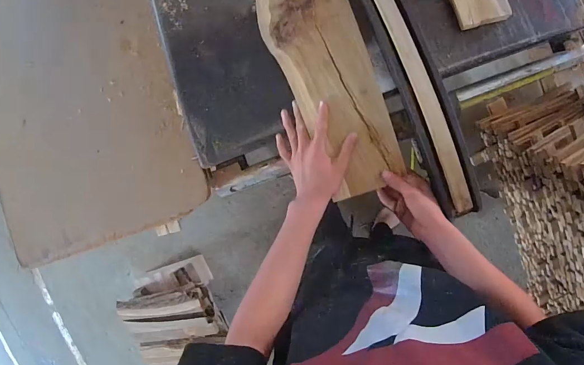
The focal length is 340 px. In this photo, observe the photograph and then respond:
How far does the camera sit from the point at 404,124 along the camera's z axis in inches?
22.91

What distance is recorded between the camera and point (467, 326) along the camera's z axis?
29.9 cm

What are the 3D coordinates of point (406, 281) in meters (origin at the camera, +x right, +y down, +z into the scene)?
(0.146, 0.131, 0.417)

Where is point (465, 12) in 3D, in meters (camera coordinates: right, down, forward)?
(0.308, -0.299, 0.500)

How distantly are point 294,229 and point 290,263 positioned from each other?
0.185ft

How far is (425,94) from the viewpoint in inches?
20.01

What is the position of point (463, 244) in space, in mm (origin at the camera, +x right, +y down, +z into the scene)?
(260, 101, 474)

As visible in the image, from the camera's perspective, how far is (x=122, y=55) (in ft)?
2.200

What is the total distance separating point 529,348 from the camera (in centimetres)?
22.8

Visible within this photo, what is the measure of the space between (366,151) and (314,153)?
0.294ft

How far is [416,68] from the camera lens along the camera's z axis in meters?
0.506

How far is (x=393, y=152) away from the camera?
56.5 cm

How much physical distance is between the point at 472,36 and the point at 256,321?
61.8cm

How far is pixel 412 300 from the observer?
1.289 ft

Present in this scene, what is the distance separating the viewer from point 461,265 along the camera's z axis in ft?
1.508

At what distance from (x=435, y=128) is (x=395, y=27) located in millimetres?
180

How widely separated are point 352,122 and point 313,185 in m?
0.126
